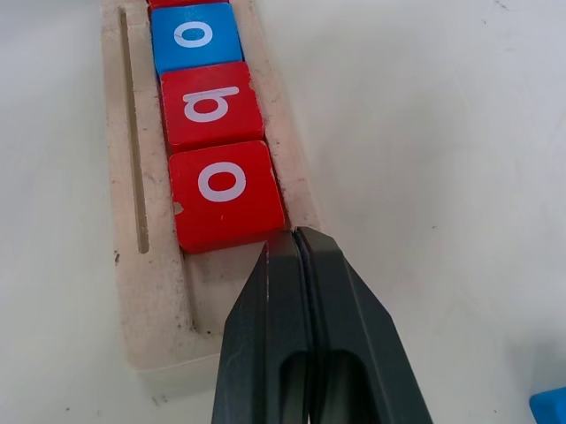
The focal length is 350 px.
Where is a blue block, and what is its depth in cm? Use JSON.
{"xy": [193, 35], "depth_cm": 11.8}
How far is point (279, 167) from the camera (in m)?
0.11
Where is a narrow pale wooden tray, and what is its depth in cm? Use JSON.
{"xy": [178, 296], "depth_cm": 9.2}
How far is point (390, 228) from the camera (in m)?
0.12
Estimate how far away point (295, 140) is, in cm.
11.1
